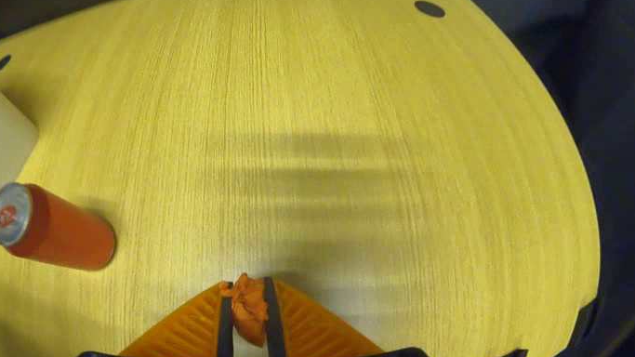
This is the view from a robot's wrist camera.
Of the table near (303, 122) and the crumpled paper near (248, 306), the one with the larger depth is the table.
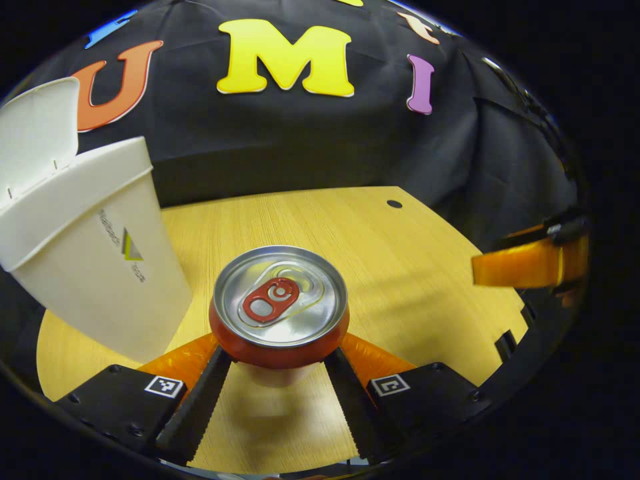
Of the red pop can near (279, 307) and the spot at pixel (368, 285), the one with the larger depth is the spot at pixel (368, 285).
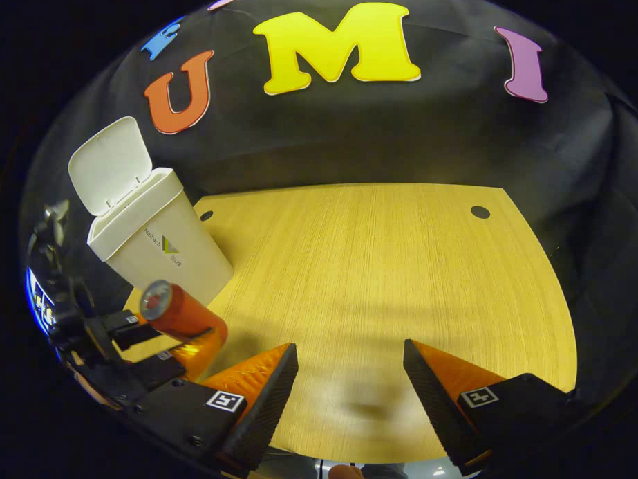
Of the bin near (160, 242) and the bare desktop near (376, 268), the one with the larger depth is the bare desktop.
